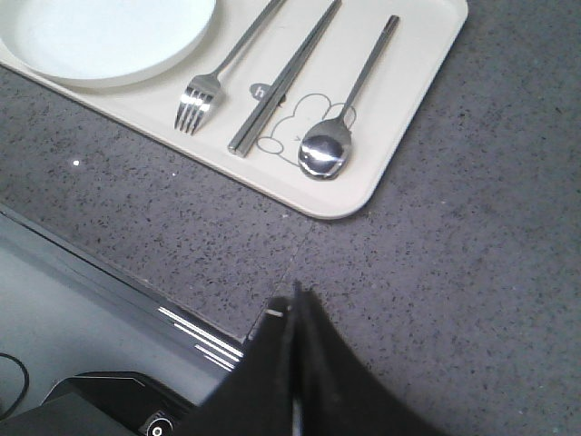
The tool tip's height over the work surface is 16.4cm.
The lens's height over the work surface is 28.2cm.
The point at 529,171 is 0.0cm above the work surface.
